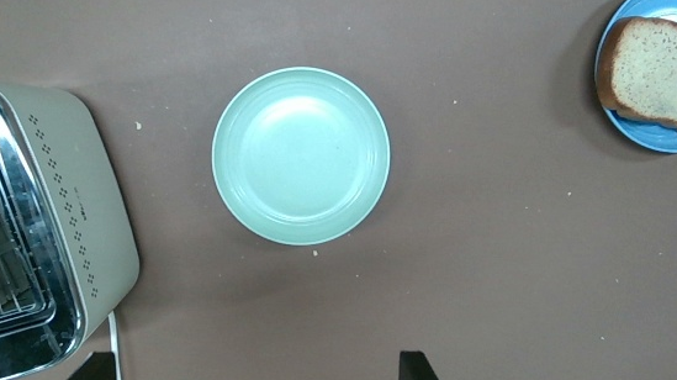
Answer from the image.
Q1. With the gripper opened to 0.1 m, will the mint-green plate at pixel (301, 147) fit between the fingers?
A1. Nope.

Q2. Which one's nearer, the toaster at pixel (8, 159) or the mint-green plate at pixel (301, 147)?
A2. The toaster.

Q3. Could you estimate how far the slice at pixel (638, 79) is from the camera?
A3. 0.512 m.

